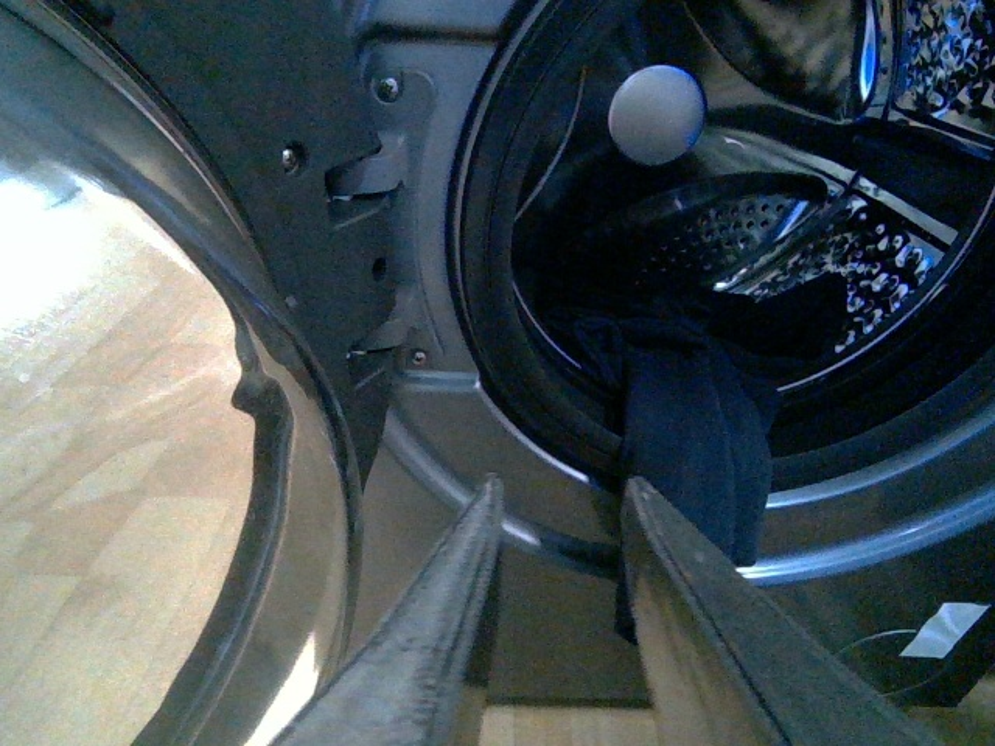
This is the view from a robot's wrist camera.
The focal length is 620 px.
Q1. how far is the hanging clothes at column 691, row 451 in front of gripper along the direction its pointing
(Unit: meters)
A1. 0.264 meters.

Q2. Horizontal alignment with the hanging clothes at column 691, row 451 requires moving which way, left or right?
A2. Right.

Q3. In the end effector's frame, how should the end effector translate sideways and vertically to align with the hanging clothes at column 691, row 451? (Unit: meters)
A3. Right: 0.123 meters, down: 0.186 meters.

